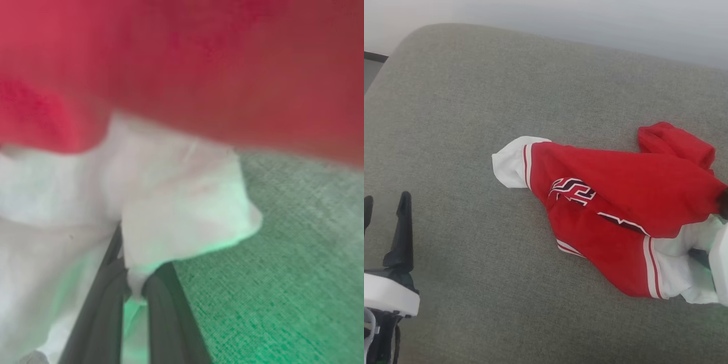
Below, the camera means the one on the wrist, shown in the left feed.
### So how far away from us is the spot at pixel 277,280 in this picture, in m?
about 0.096 metres

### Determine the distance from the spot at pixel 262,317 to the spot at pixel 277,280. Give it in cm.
about 1.4 centimetres

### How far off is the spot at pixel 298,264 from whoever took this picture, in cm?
about 9.6 centimetres

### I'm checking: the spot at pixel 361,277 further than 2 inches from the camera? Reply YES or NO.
YES

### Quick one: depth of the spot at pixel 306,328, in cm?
about 9.5 centimetres

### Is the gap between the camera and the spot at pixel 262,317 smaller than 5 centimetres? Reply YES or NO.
NO

